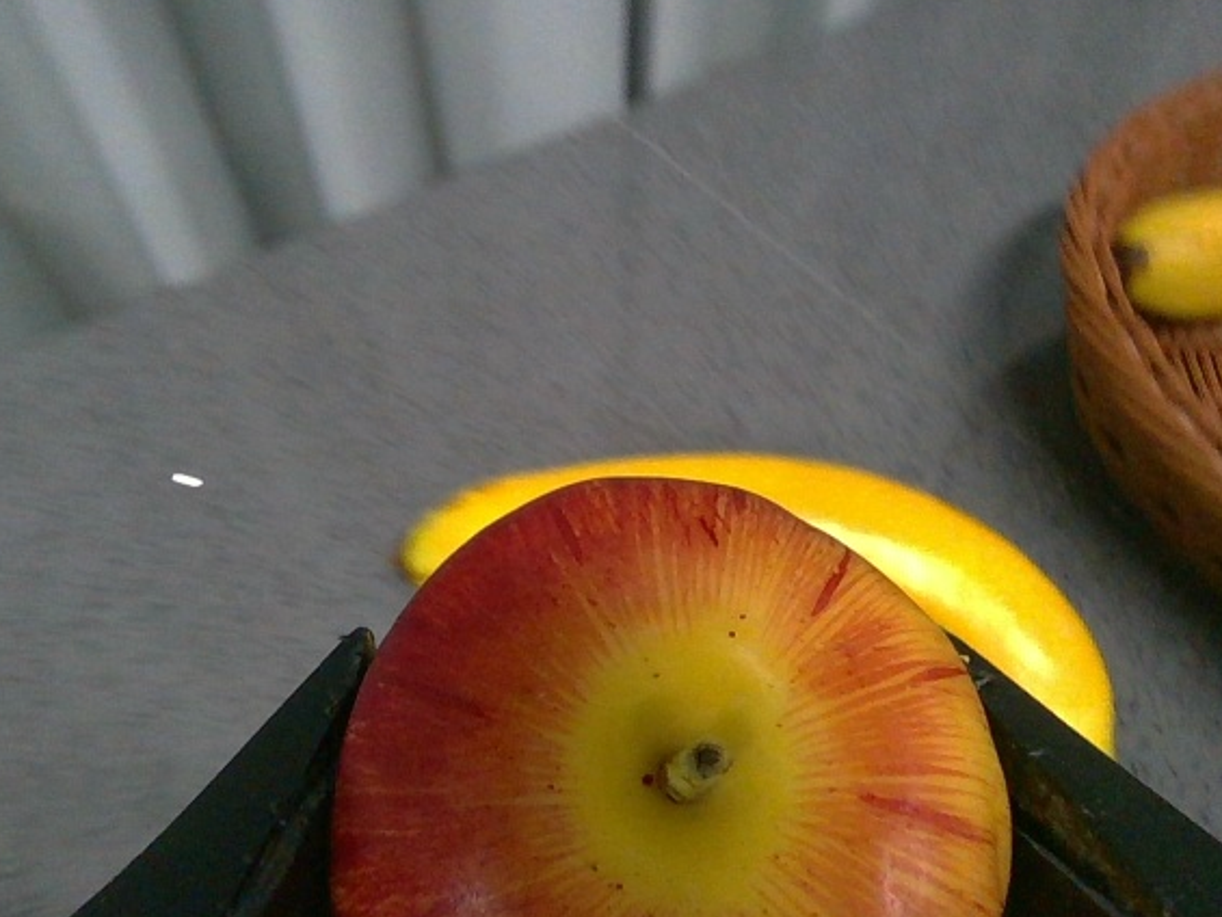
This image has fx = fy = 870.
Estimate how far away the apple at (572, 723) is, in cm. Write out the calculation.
Actual size ≈ 5.4 cm
Opposite edges: (349, 723), (985, 723)
Apparent size = 985 − 349 = 636 px
Depth = focal length × actual size ÷ apparent size = 870 × 5.4 ÷ 636 = 7.4 cm
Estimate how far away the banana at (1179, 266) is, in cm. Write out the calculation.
Actual size ≈ 4.0 cm
Opposite edges: (1179, 193), (1179, 319)
Apparent size = 319 − 193 = 126 px
Depth = focal length × actual size ÷ apparent size = 870 × 4.0 ÷ 126 = 27.6 cm
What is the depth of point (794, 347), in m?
0.317
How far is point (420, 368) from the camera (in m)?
0.319
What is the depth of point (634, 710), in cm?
7.2
